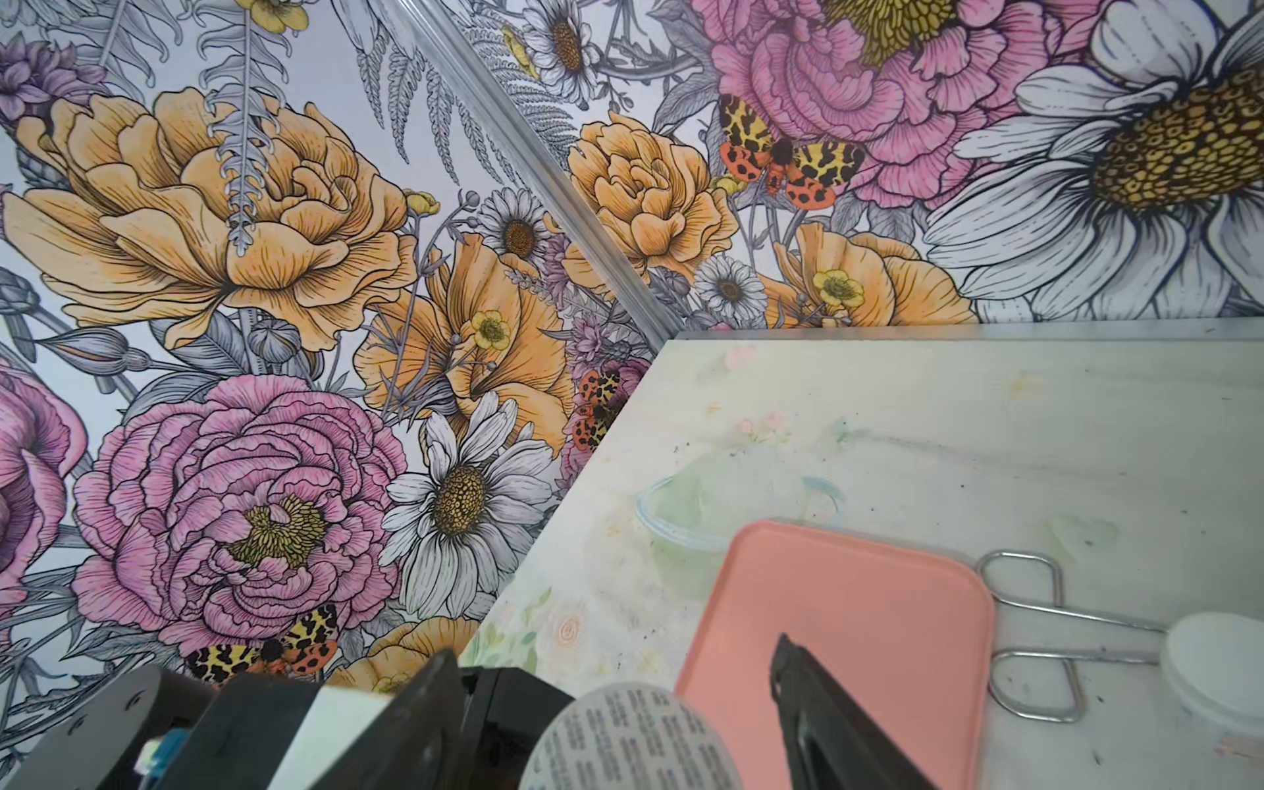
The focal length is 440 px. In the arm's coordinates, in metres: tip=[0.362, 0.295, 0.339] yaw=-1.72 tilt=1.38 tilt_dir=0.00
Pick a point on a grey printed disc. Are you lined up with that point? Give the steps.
Grey printed disc: at (629, 739)
Going straight down, the gripper lands at: (672, 694)
Error right in the picture ≈ -0.008 m
Error up in the picture ≈ -0.009 m
Picture right, in the arm's axes = (cos(yaw), sin(yaw)) = (cos(-1.72), sin(-1.72)) = (-0.149, -0.989)
Picture up, in the arm's axes = (-sin(yaw), cos(yaw)) = (0.989, -0.149)
Move = error right * picture right + error up * picture up = -0.008 * (-0.149, -0.989) + (-0.009) * (0.989, -0.149) = (-0.008, 0.009) m
Target = tip + move = (0.362, 0.295) + (-0.008, 0.009) = (0.354, 0.304) m
Distance to move = sqrt((-0.008)^2 + 0.009^2) = 0.012 m
Lined up (within 0.02 m)? 0.012 < 0.02, so yes
